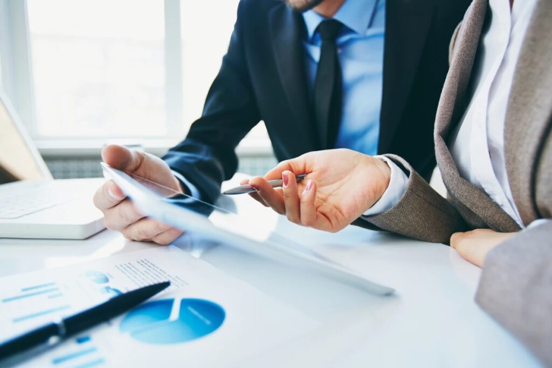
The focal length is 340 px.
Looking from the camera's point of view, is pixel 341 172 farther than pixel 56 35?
No

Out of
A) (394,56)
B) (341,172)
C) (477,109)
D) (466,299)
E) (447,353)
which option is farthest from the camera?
(394,56)

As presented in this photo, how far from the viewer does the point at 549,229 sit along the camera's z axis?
0.74ft

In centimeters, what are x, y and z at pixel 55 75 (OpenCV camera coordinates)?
(-105, -51, 160)

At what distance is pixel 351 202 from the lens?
17.4 inches

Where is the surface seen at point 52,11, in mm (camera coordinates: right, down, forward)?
(-1030, -793, 1554)

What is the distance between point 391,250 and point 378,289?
0.47ft

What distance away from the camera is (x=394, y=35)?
0.74 metres

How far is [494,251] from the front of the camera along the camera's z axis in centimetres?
22

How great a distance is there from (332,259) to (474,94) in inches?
11.6

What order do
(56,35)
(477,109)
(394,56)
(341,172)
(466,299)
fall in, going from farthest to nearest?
(56,35)
(394,56)
(341,172)
(477,109)
(466,299)

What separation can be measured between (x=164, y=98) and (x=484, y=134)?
1669 mm

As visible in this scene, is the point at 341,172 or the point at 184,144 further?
the point at 184,144

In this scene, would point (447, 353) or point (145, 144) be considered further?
point (145, 144)

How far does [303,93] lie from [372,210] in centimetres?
44

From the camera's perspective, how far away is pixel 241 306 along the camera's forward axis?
0.26 m

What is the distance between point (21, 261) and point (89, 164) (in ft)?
4.05

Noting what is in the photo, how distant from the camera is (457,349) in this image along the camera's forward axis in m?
0.21

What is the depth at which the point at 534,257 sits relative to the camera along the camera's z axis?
21 centimetres

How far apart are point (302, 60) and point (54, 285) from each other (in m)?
0.72

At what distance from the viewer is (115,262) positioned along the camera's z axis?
1.10 feet

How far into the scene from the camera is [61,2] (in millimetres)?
1562

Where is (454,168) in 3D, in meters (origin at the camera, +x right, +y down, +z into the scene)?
(0.21, -0.02, 0.40)
